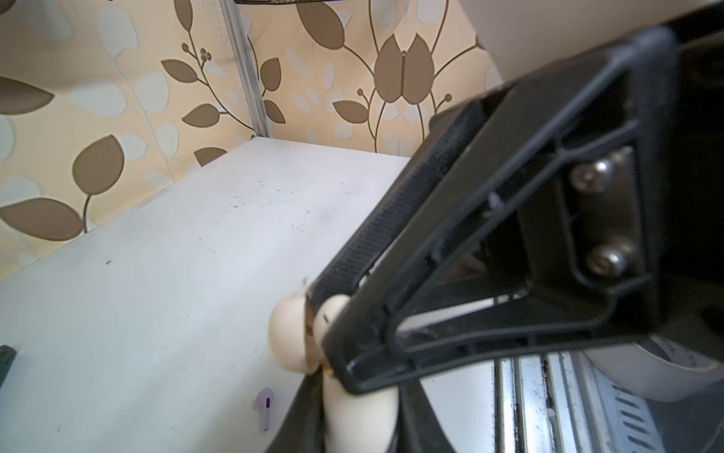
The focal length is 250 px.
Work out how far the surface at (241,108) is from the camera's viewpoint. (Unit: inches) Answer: 30.6 in
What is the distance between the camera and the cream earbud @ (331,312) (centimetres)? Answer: 6.3 cm
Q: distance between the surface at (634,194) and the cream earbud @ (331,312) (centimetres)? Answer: 7.1 cm
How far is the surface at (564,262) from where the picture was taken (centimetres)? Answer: 6.4 cm
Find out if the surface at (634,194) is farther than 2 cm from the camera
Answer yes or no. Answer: Yes
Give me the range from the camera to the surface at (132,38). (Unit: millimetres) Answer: 511 mm
